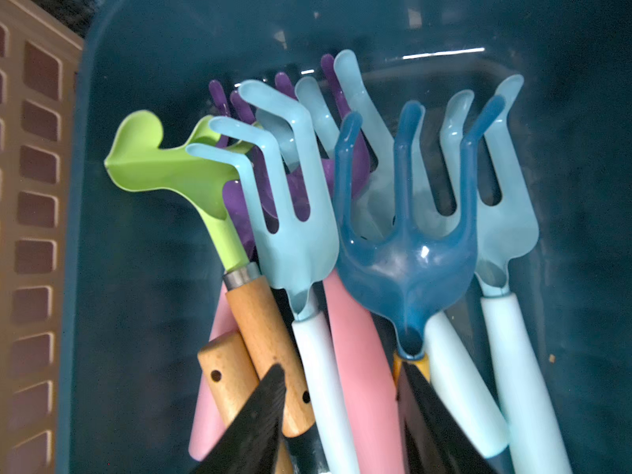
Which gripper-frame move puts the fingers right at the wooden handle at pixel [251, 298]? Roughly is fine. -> 0.05 metres to the left, then 0.00 metres up, then 0.05 metres forward
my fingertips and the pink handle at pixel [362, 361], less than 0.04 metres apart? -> yes
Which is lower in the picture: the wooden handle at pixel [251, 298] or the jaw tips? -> the jaw tips
